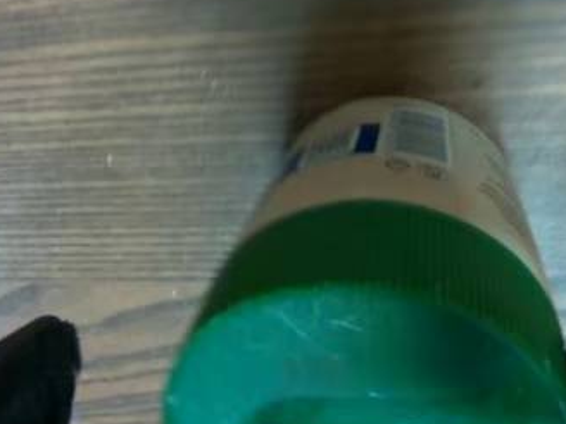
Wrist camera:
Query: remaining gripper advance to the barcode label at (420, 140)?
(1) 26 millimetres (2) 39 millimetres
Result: 2
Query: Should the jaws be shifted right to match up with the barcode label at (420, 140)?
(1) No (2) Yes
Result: 2
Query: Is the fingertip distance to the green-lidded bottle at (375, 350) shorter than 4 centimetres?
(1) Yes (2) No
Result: 1
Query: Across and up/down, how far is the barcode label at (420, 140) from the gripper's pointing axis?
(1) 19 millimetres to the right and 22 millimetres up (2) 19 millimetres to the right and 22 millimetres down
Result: 1
